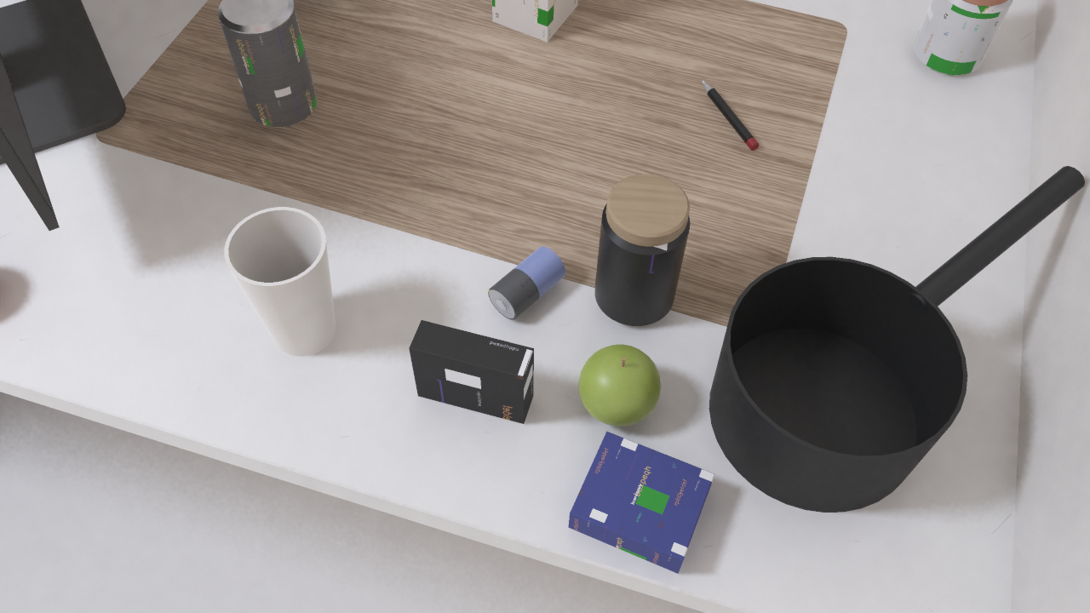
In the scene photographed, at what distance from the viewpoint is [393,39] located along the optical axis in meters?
1.014

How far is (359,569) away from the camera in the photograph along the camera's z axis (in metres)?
1.450

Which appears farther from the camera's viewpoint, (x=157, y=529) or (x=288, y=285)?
(x=157, y=529)

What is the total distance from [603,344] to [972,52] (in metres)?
0.497

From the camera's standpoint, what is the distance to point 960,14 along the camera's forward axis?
93.5 cm

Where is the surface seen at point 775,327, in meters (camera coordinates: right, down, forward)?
(0.191, 0.017, 0.806)

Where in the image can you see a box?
(641,501)

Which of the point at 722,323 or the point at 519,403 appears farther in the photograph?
the point at 722,323

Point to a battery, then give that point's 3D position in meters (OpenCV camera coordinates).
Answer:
(526, 283), at (-0.015, -0.019, 0.800)

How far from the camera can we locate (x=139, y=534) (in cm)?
147.5

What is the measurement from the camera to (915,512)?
725 mm

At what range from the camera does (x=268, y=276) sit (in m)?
0.776

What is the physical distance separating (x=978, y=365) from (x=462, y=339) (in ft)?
1.397

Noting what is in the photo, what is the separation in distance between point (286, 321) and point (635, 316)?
0.909 ft

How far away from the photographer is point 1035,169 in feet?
2.975

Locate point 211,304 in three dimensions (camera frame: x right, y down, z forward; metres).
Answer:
(-0.282, -0.002, 0.822)

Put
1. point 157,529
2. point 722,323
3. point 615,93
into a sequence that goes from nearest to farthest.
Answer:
point 722,323 → point 615,93 → point 157,529

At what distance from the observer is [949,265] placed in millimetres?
732

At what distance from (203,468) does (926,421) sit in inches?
45.79
